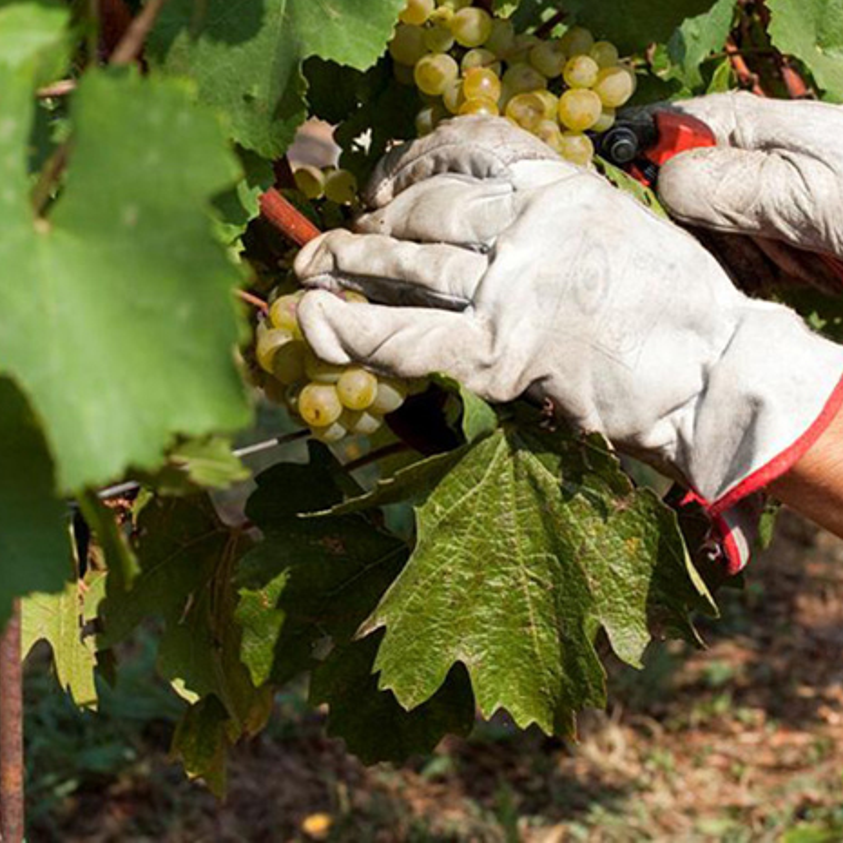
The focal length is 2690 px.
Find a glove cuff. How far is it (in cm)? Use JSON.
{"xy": [762, 414], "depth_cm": 116.4}
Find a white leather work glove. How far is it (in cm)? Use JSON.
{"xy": [573, 312], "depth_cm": 114.6}
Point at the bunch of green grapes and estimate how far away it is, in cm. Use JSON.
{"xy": [495, 53], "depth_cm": 122.2}
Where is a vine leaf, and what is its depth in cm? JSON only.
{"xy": [78, 260], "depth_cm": 81.0}
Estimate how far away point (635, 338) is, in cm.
115.3
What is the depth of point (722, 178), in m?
1.280
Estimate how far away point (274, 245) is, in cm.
123.1
